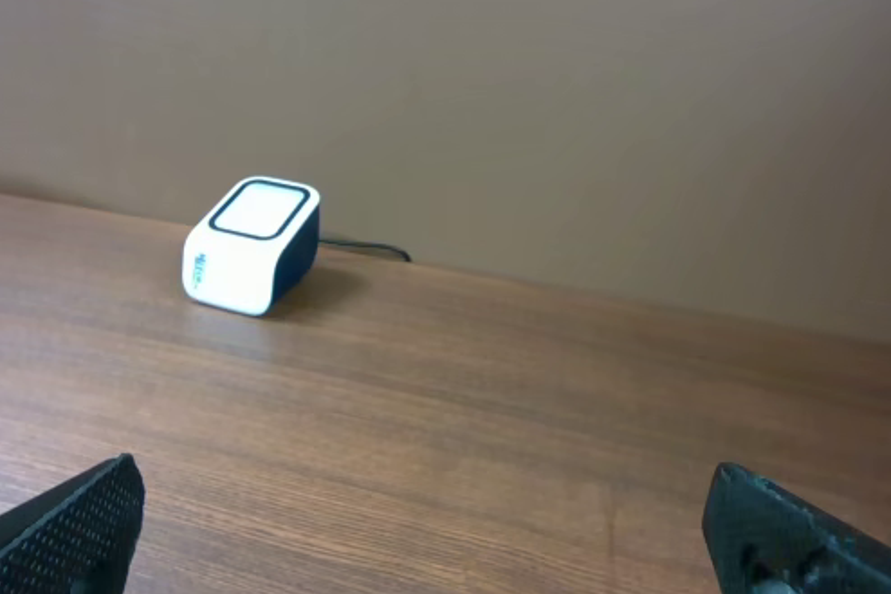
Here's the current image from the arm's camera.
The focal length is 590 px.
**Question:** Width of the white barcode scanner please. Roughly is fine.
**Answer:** 4 inches

